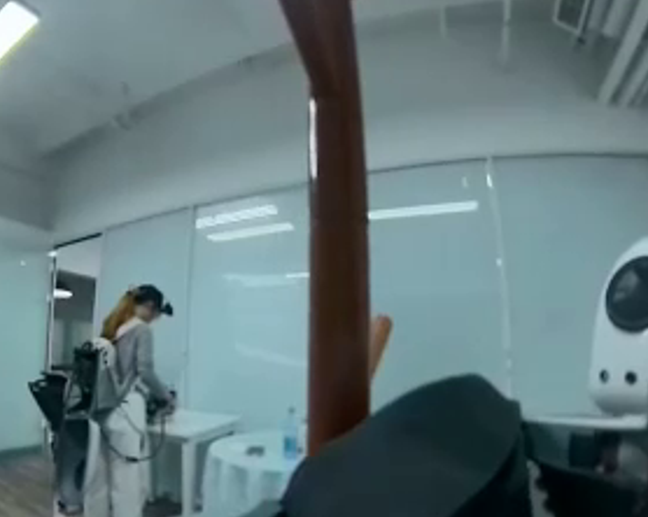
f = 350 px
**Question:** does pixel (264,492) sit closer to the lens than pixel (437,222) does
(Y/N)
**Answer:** Y.

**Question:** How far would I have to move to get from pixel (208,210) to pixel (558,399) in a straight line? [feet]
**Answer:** 9.2

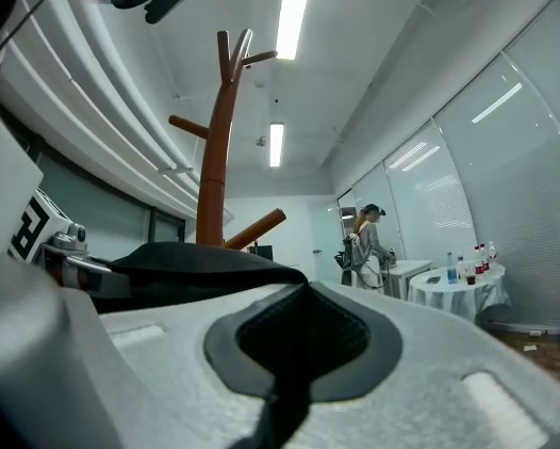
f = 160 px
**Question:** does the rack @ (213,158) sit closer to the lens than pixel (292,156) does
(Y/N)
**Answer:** Y.

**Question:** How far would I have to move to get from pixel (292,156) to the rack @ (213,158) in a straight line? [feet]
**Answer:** 13.4

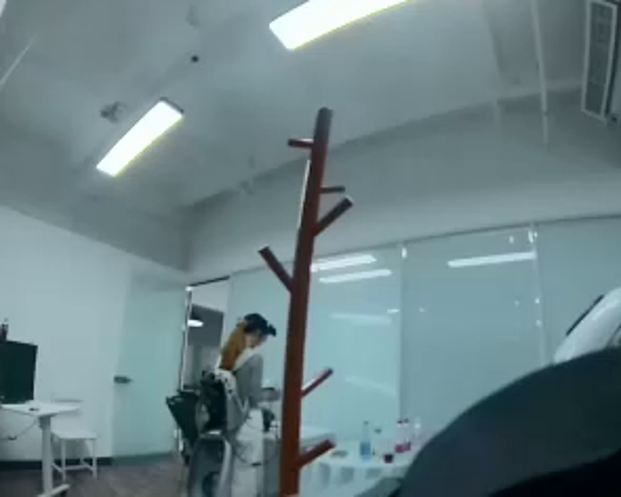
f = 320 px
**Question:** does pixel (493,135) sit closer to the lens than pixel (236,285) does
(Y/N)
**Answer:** Y.

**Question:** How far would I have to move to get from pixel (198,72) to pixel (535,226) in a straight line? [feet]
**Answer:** 10.0

